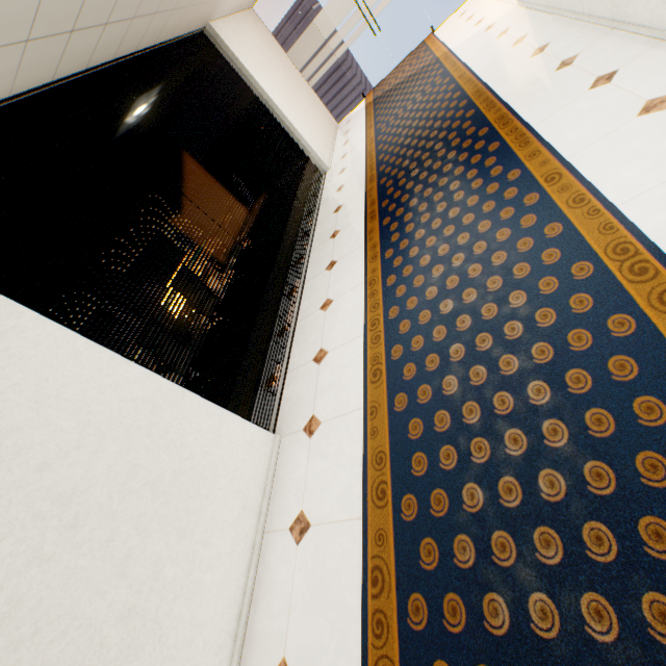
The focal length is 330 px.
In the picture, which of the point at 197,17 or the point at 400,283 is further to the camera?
the point at 197,17

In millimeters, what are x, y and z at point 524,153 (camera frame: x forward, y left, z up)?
(2896, -1670, 1561)

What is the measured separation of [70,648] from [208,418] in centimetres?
131

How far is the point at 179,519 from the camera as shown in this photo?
2.10 meters

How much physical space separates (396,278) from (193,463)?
228cm

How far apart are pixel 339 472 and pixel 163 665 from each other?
1.35 meters

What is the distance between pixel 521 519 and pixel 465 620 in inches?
19.0

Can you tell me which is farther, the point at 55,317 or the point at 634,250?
the point at 55,317

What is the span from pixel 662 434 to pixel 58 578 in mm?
2750

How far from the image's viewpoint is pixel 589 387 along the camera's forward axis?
62.2 inches

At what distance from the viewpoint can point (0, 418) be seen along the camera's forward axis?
1.67 meters

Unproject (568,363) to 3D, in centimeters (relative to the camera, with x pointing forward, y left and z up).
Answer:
(170, -120, -16)

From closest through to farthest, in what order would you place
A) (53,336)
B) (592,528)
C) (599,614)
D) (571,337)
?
(599,614) → (592,528) → (571,337) → (53,336)

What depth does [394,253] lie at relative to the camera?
3.42 m

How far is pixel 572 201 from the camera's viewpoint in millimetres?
2260

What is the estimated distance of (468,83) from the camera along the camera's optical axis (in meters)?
4.57

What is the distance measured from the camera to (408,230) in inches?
137

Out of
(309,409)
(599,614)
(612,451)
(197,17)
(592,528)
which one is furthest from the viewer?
(197,17)

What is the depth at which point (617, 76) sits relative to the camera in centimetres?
267

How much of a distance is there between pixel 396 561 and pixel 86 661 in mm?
1534

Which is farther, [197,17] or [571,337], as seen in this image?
[197,17]

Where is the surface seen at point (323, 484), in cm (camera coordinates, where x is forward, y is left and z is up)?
(236, 7, -107)

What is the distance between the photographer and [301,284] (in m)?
4.62
